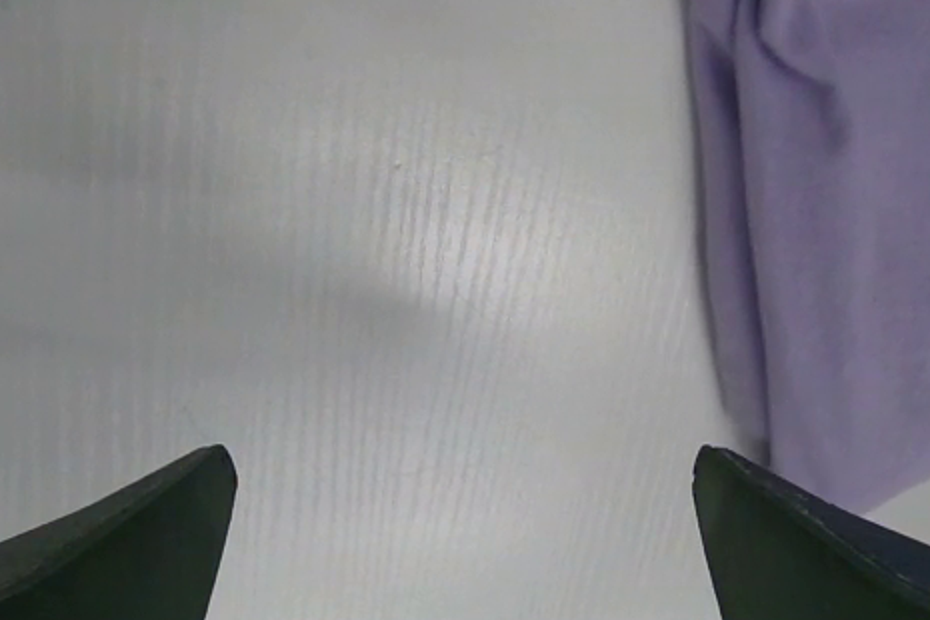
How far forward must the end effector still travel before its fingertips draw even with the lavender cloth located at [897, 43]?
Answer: 5.8 inches.
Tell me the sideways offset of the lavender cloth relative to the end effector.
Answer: 5.3 inches to the right.
